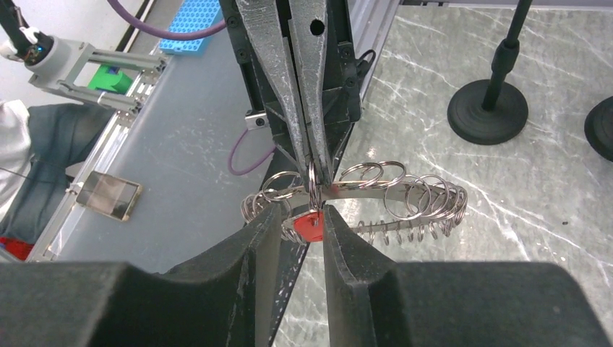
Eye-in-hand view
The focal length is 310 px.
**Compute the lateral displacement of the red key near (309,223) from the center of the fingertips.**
Just about 0.2 in right.

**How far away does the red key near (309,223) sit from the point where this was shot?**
Its depth is about 6.6 in.

